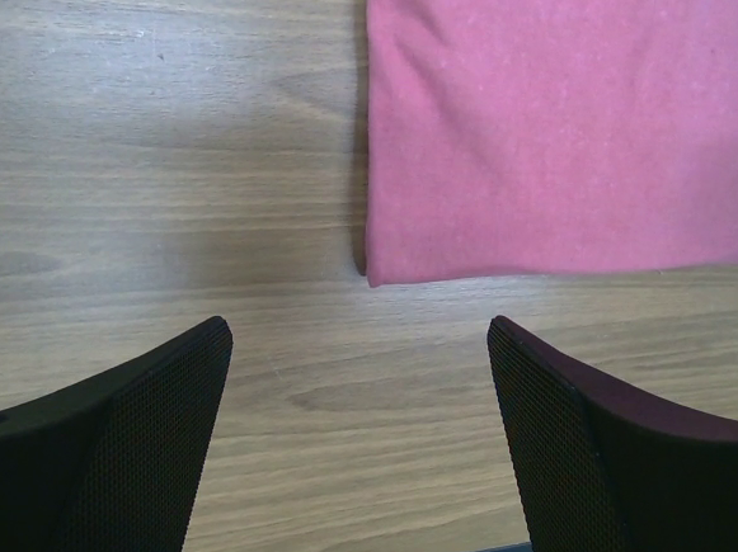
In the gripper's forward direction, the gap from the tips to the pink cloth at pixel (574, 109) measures 9.9 centimetres.
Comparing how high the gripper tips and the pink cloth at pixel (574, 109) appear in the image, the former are lower.
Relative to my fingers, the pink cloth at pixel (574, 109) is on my right.
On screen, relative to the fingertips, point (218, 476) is lower.
